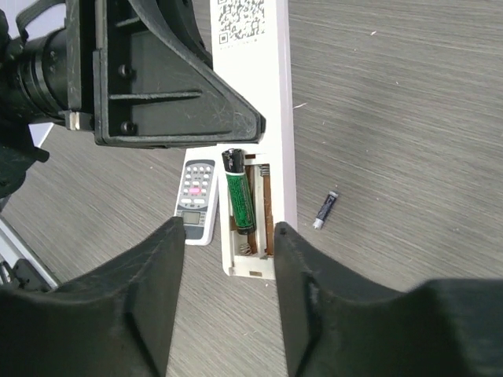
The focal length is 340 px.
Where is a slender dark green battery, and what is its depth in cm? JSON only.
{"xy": [233, 155], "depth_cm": 16.2}
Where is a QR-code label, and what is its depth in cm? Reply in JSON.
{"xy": [240, 23], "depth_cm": 16.3}
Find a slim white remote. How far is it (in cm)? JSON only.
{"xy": [196, 194], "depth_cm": 42.2}
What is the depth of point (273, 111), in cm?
15.9
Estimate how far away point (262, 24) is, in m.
0.158
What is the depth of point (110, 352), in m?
0.063
